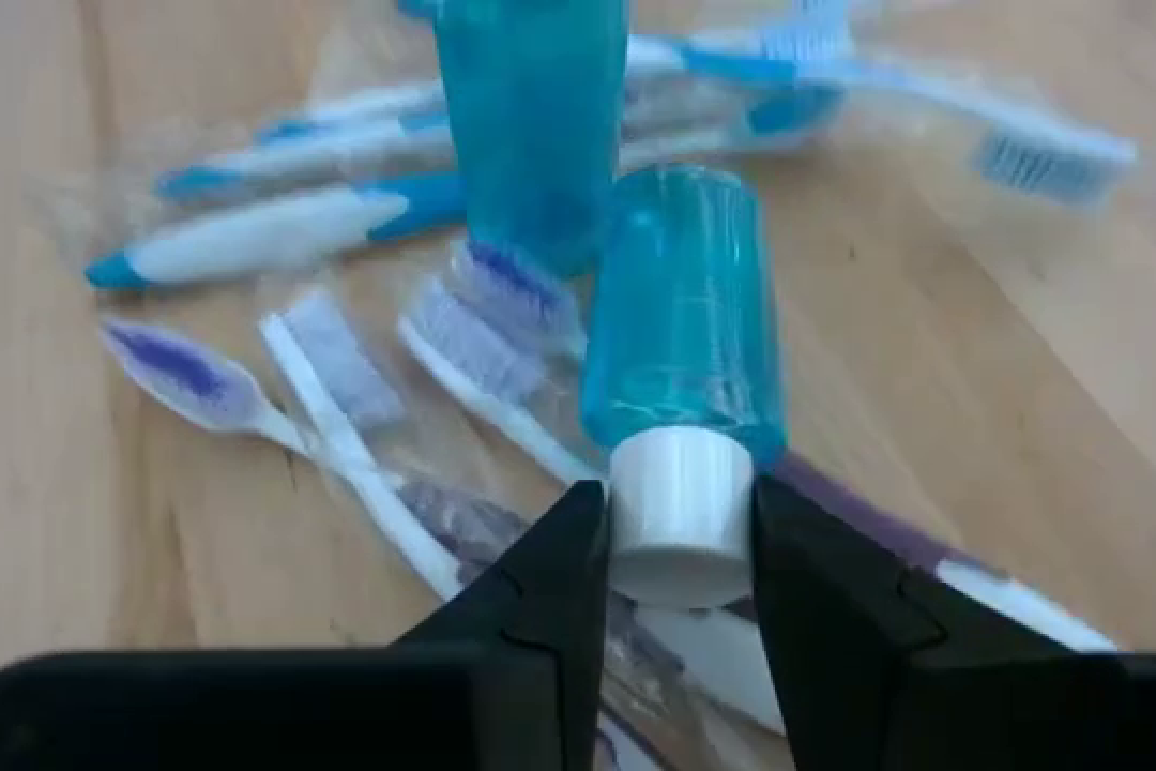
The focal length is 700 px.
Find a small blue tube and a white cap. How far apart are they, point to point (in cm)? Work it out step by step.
Small blue tube: at (529, 52), depth ≈ 11.3 cm
White cap: at (681, 474), depth ≈ 9.9 cm
Difference in the image plane ≈ 7.1 cm
Depth difference = 11.3 - 9.9 = 1.4 cm
Total distance = √(difference in the image plane² + depth difference²) = √(7.1² + 1.4²) = 7.2 cm
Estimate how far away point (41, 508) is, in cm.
13.2
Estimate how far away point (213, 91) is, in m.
0.18
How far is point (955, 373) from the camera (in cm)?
15.4
